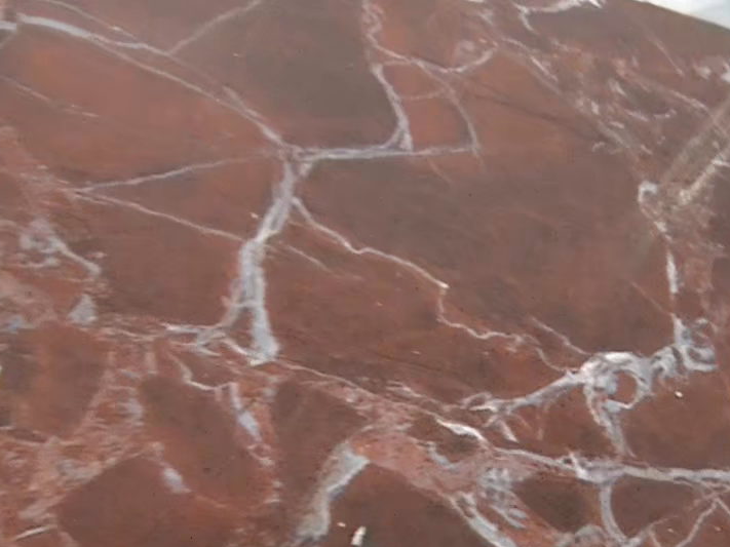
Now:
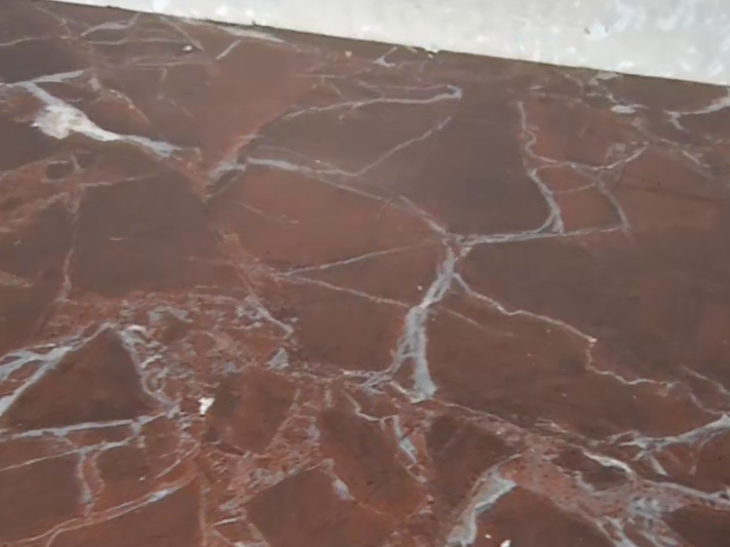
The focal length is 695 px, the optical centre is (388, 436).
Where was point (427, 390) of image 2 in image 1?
[268, 349]
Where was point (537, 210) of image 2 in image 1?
[384, 120]
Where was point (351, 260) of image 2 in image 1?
[168, 174]
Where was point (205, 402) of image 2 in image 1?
out of view
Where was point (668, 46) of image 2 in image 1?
out of view
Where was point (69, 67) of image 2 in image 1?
out of view
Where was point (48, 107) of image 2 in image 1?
out of view
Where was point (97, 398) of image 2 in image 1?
out of view
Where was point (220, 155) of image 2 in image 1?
out of view
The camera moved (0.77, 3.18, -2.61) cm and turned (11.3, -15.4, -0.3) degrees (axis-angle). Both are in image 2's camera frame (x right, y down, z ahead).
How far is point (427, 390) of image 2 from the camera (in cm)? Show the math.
In image 1: (268, 349)
Lens distortion: small
Without the rotation = (268, 349) rotated by (-11.3, 15.4, 0.3) degrees = (457, 487)
Disparity in y = 487 − 390 = 97 px
Pixels from centre = 487 − 436 = 51 px
Depth = (focal length × move down − pixels from centre × move ahead) ÷ disparity = (695 × 3.18 − 51 × (-2.61)) ÷ 97 = (2210.1 − (-133.11)) ÷ 97 = 2343.21 ÷ 97 = 24.2 cm
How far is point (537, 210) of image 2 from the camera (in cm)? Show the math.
In image 1: (384, 120)
Lens distortion: small, but non-square pixels can throw off triangulation
Estimated depth ≈ 30.0 cm
